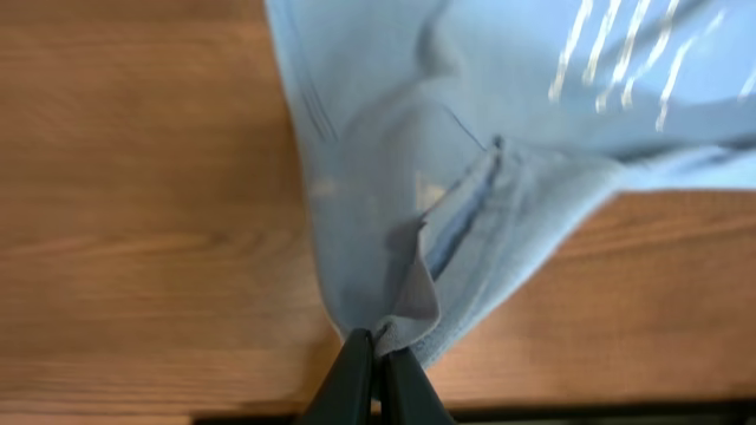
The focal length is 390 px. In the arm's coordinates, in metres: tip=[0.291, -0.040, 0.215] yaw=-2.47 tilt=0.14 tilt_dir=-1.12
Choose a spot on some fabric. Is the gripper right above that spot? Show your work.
Fabric: at (489, 111)
Going straight down, the gripper lands at: (369, 168)
Gap right in the image ~ 0.092 m
Gap up in the image ~ 0.045 m
Image right, in the arm's axes = (cos(yaw), sin(yaw)) = (cos(-2.47), sin(-2.47)) = (-0.783, -0.622)
Image up, in the arm's axes = (-sin(yaw), cos(yaw)) = (0.622, -0.783)
Move = gap right * image right + gap up * image up = 0.092 * (-0.783, -0.622) + 0.045 * (0.622, -0.783) = (-0.044, -0.092) m
New position = tip + move = (0.291, -0.040) + (-0.044, -0.092) = (0.247, -0.132) m
Distance to move = sqrt((-0.044)**2 + (-0.092)**2) = 0.102 m
Lined up (within 0.02 m)? 0.102 >= 0.02, so no
